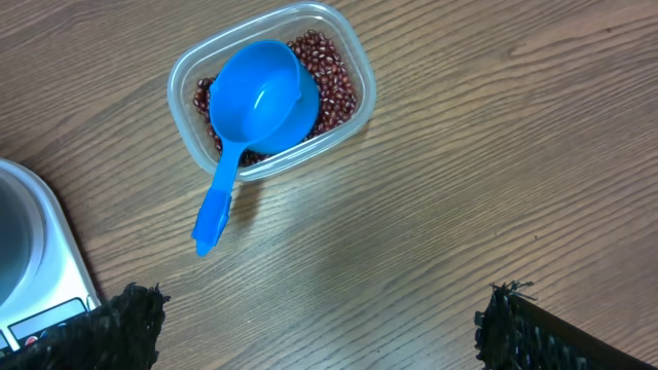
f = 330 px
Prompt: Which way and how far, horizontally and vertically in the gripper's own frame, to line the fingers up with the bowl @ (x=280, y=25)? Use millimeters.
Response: Left: 39 millimeters, then up: 76 millimeters.

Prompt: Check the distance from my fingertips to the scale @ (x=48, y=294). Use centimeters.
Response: 33.1 centimeters.

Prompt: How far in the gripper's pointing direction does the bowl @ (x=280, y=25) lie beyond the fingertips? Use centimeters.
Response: 23.1 centimeters.

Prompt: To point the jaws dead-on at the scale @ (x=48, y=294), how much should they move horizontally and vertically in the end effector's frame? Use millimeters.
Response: Left: 253 millimeters, then down: 145 millimeters.

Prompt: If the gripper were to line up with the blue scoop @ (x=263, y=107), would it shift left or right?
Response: Left.

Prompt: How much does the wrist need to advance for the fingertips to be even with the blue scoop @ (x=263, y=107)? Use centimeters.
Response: 21.6 centimeters.

